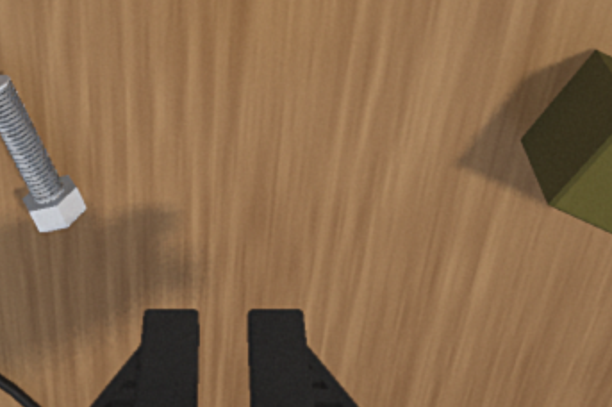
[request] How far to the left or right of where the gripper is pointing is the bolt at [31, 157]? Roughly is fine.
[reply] Left by 4 centimeters.
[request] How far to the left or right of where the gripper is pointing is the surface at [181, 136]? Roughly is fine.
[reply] Left by 1 centimeter.
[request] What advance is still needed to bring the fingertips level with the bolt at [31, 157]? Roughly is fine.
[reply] Approximately 4 centimeters.
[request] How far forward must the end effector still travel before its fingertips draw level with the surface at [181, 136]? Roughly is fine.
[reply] Approximately 5 centimeters.
